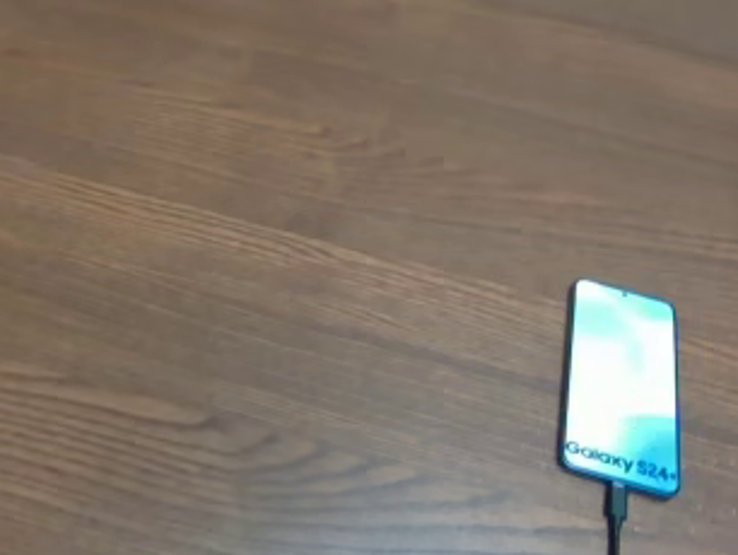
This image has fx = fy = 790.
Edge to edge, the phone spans 7.8 centimeters.
